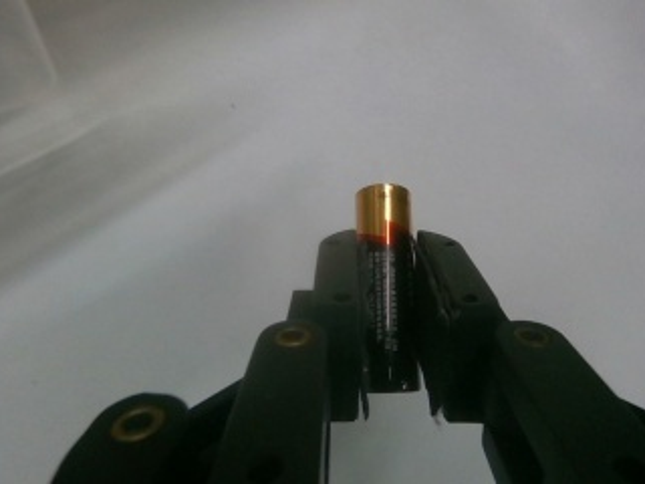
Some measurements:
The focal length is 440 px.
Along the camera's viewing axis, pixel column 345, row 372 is 2.9 inches out.
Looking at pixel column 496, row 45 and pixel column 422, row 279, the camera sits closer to pixel column 422, row 279.
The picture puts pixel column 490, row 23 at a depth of 9.6 inches.
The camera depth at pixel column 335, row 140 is 7.4 inches.
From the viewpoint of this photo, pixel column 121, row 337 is 5.5 inches away.
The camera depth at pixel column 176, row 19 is 7.6 inches.
